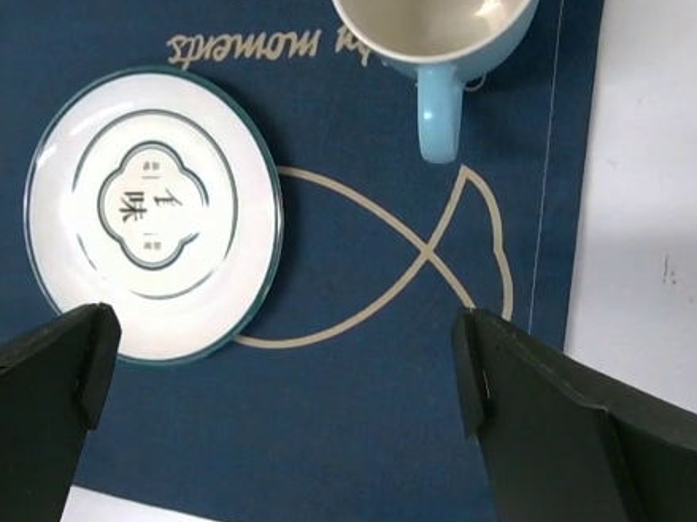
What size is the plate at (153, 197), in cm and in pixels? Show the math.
True span: about 17.9 cm
Edges: (153, 69), (153, 362)
Apparent span = 362 - 69 = 293 px
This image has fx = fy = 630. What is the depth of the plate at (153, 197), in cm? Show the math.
Depth = focal length * true span / apparent span = 630 * 17.9 / 293 = 38.5 cm
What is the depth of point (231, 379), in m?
0.377
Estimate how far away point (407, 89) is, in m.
0.335
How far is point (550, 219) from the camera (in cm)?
31.5
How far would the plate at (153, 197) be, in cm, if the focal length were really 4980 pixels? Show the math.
Depth = focal length * true span / apparent span = 4980 * 17.9 / 293 = 304.2 cm
